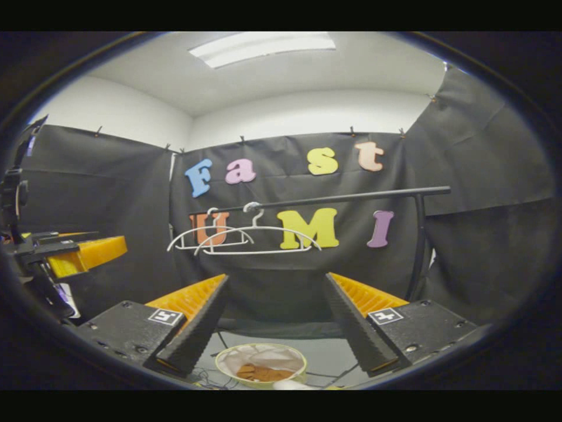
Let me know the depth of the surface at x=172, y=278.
I'd estimate 955 mm.
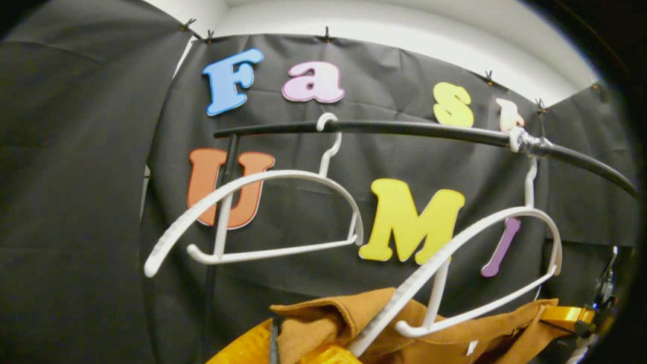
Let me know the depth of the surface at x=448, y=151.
I'd estimate 730 mm.
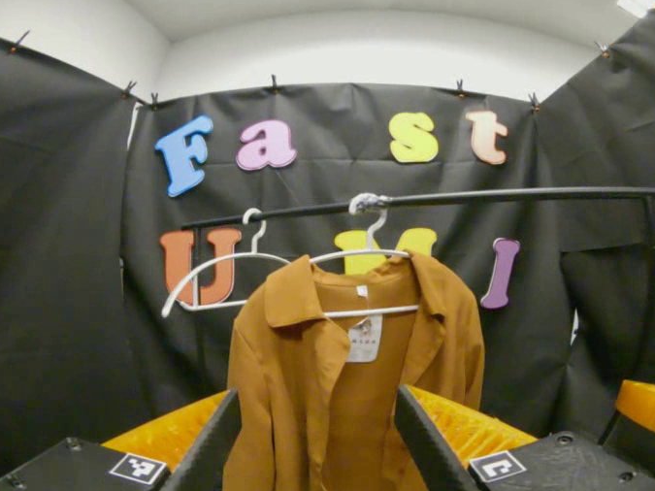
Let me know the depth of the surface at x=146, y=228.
I'd estimate 994 mm.
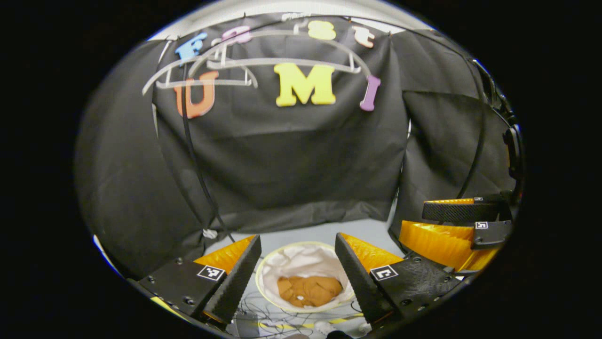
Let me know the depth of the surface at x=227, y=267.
I'd estimate 79 mm.
